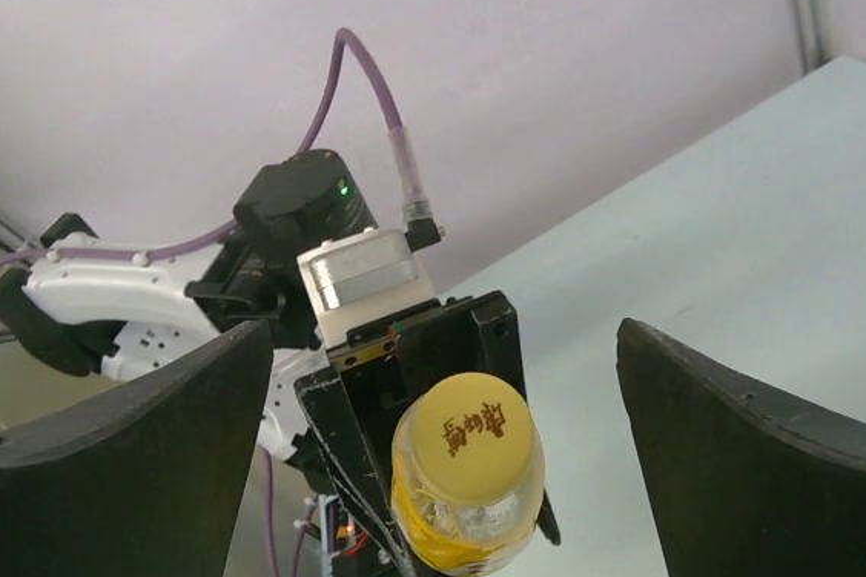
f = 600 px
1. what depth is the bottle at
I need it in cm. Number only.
14.4
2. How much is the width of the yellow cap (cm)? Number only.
3.0
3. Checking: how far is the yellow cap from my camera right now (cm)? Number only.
14.7
